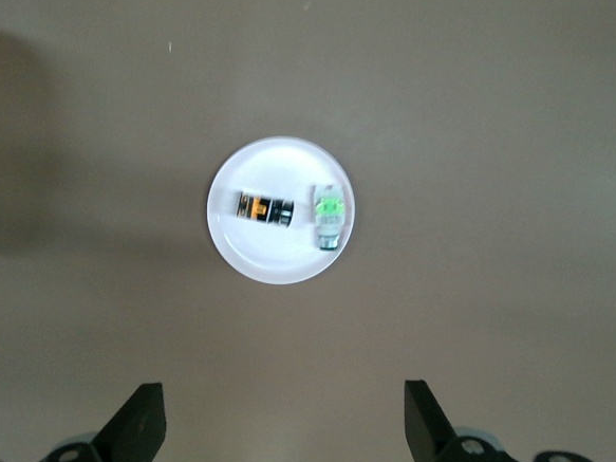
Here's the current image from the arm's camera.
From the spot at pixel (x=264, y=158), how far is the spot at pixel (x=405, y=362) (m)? 0.351 m
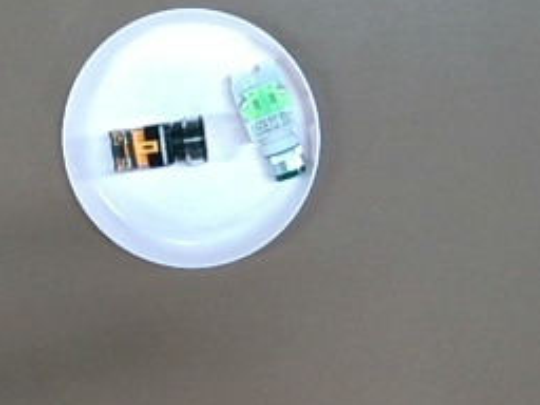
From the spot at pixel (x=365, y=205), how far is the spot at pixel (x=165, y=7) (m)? 0.202 m
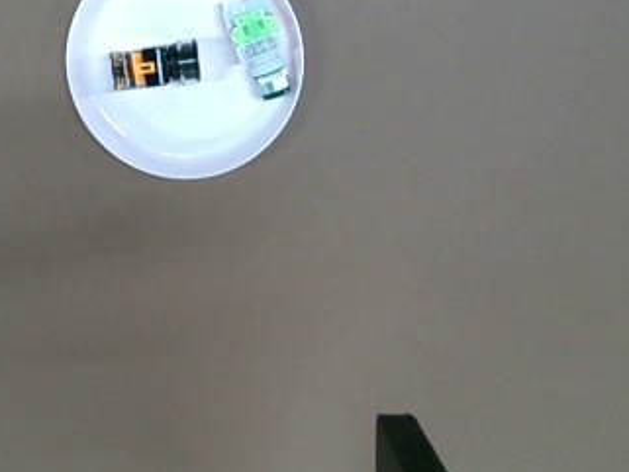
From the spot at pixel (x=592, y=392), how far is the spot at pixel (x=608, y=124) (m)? 0.238 m
